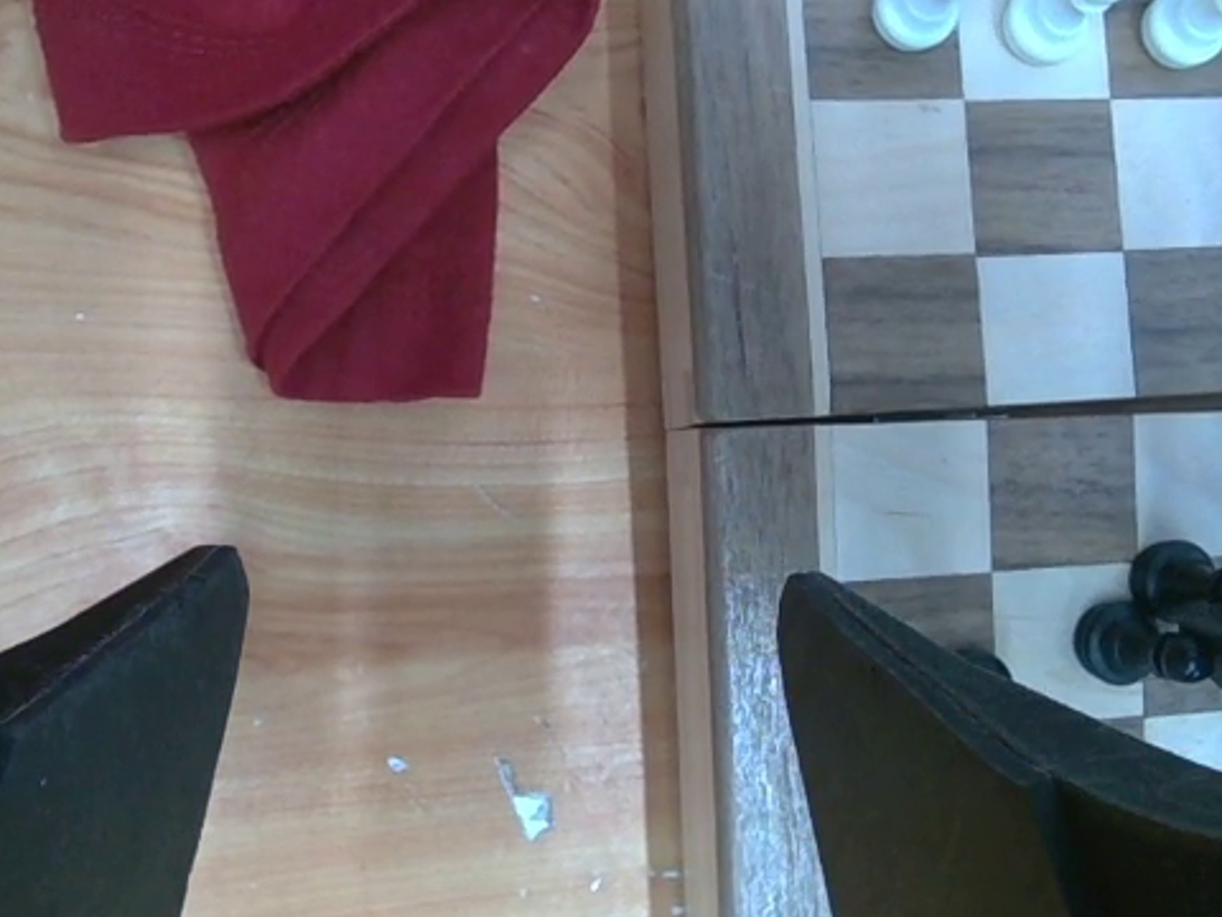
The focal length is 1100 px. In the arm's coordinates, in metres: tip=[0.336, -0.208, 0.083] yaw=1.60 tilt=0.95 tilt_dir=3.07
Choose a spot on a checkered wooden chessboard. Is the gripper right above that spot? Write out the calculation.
Checkered wooden chessboard: at (1118, 225)
Where the gripper would land: (461, 569)
Gap right in the image ≈ 0.121 m
Gap up in the image ≈ 0.068 m
Image right, in the arm's axes = (cos(yaw), sin(yaw)) = (cos(1.60), sin(1.60)) = (-0.029, 1.000)
Image up, in the arm's axes = (-sin(yaw), cos(yaw)) = (-1.000, -0.029)
Move = gap right × image right + gap up × image up = 0.121 × (-0.029, 1.000) + 0.068 × (-1.000, -0.029) = (-0.072, 0.119) m
Target = tip + move = (0.336, -0.208) + (-0.072, 0.119) = (0.264, -0.089) m
Length of the move = √((-0.072)² + 0.119²) = 0.139 m
Lined up (within 0.02 m)? 0.139 ≥ 0.02, so no
